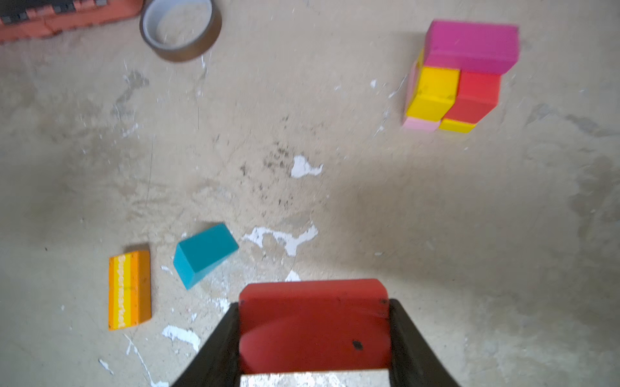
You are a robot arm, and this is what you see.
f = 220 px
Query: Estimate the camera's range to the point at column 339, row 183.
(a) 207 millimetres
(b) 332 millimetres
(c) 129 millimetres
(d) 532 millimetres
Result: (a)
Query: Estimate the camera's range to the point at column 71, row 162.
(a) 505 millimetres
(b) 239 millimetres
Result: (b)
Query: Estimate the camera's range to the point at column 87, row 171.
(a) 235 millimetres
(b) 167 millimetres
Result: (a)
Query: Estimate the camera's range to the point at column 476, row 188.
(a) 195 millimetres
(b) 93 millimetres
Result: (a)
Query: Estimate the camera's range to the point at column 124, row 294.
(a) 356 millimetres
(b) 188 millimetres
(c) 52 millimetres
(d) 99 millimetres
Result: (b)
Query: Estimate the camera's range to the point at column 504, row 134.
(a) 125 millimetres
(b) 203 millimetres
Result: (b)
